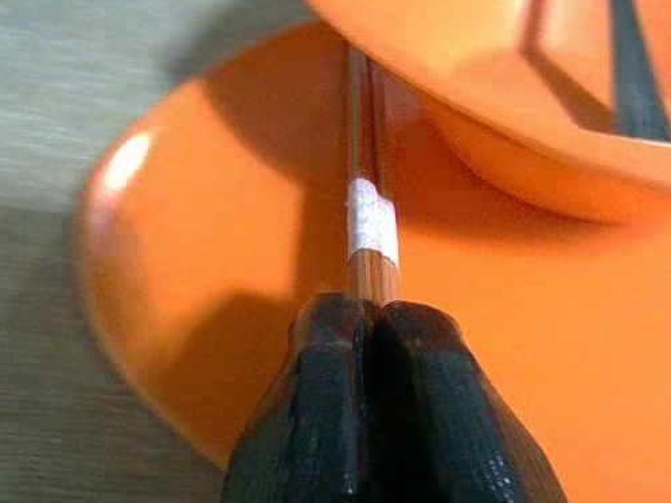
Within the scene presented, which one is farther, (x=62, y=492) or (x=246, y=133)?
(x=246, y=133)

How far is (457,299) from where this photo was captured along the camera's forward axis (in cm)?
12.8

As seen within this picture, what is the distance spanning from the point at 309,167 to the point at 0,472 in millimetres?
103

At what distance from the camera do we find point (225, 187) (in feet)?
0.479

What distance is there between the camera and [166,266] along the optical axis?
127 mm

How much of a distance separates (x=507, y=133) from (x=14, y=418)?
110 millimetres

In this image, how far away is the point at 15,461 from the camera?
10.3 centimetres

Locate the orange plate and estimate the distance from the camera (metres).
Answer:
(187, 264), 0.129 metres

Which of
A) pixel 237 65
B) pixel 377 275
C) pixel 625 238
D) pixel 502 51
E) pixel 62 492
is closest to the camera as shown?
pixel 62 492

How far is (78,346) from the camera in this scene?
0.118 meters

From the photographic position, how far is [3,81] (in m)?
0.184

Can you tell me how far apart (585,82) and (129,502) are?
188 millimetres

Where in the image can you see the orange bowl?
(522, 104)

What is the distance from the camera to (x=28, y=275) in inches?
5.12

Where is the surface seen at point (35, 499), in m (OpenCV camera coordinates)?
(-0.057, 0.047, 0.099)

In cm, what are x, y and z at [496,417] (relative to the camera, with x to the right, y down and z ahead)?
(1.9, 1.9, 6.3)

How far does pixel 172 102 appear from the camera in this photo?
0.516 feet

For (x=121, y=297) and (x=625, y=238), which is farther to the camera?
(x=625, y=238)
